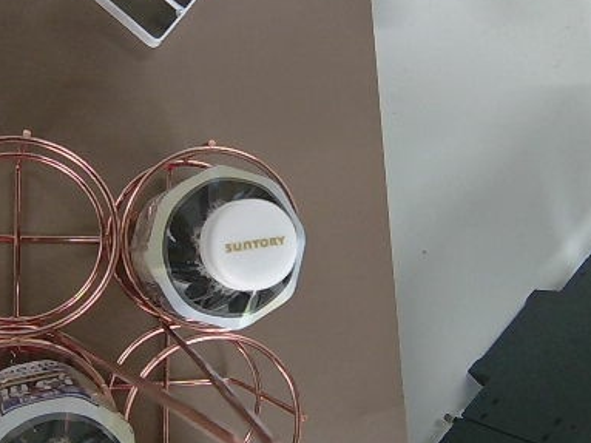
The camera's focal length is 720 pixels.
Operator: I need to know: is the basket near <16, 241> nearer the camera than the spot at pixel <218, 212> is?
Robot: no
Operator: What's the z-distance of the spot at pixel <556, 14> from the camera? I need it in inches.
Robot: The z-distance from the camera to the spot at pixel <556, 14> is 26.9 inches.
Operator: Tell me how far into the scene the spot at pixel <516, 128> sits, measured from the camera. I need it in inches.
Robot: The distance between the lens and the spot at pixel <516, 128> is 26.0 inches.
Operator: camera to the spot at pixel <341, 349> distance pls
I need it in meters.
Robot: Along the camera's viewing axis, the spot at pixel <341, 349> is 0.477 meters out.
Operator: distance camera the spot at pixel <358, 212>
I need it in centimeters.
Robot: In this image, the depth of the spot at pixel <358, 212> is roughly 48.6 centimeters.
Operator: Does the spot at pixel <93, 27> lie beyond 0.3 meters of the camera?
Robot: yes
